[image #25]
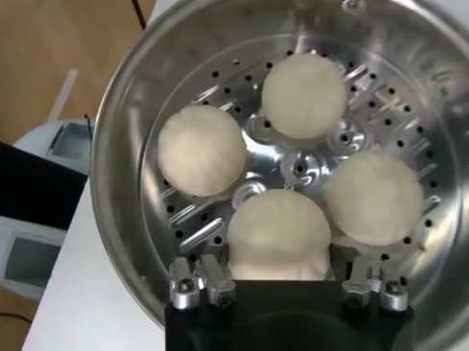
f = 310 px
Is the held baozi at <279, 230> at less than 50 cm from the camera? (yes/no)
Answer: yes
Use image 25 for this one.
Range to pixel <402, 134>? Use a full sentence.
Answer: The photo places pixel <402, 134> at a depth of 26.9 cm.
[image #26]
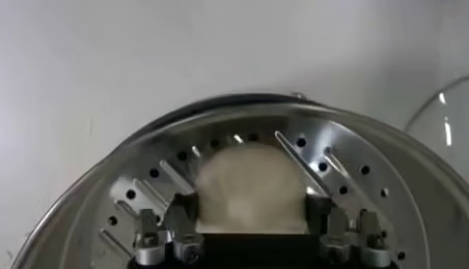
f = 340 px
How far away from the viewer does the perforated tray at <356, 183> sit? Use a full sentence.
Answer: The camera is separated from the perforated tray at <356, 183> by 25.8 cm.
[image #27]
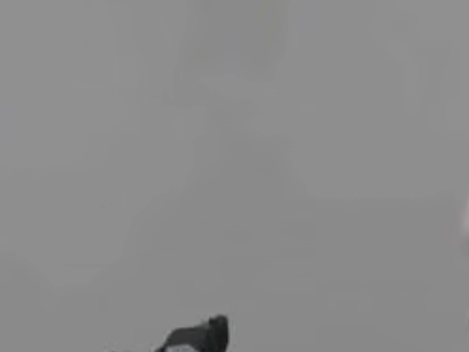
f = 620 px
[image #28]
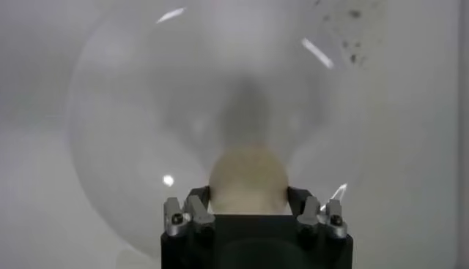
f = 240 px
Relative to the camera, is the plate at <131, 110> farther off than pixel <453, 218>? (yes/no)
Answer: no
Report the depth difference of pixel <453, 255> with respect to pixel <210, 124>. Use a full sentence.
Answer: Relative to pixel <210, 124>, pixel <453, 255> is further back by 4.6 cm.
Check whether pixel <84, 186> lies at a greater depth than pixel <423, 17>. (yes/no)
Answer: no
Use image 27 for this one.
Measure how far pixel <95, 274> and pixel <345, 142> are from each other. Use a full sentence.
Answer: The straight-line distance between pixel <95, 274> and pixel <345, 142> is 26.1 cm.
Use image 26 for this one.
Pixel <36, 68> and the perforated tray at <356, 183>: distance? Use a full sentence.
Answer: The distance of pixel <36, 68> from the perforated tray at <356, 183> is about 33.9 cm.
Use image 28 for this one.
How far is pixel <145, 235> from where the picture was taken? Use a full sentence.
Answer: The range from the camera to pixel <145, 235> is 26.4 cm.
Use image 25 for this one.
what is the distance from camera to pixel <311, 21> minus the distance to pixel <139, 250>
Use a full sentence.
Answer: With pixel <139, 250> set to zero depth, pixel <311, 21> sits at 6.1 cm.
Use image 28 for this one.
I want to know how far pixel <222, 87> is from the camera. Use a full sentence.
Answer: Along the camera's viewing axis, pixel <222, 87> is 27.6 cm out.
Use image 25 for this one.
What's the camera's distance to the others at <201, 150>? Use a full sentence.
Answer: The others at <201, 150> appear at a camera distance of 24.3 cm.
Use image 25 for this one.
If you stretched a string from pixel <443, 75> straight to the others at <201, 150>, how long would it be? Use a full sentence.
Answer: Between pixel <443, 75> and the others at <201, 150>, the distance is 20.5 cm.
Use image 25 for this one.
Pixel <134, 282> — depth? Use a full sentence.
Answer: Seen from the camera, pixel <134, 282> lies at a depth of 19.3 cm.
